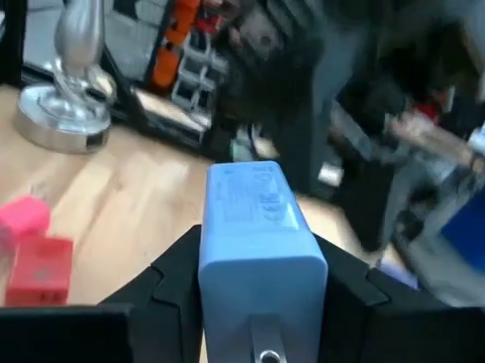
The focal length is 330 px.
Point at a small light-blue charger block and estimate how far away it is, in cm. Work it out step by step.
Location: (263, 263)
Endpoints: (199, 262), (325, 262)
Apparent span = 325 - 199 = 126 px
Real span: about 2.6 cm
Depth = focal length * real span / apparent span = 330 * 2.6 / 126 = 6.8 cm
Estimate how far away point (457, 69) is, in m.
0.182
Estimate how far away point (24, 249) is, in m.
0.264
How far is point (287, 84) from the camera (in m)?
0.158
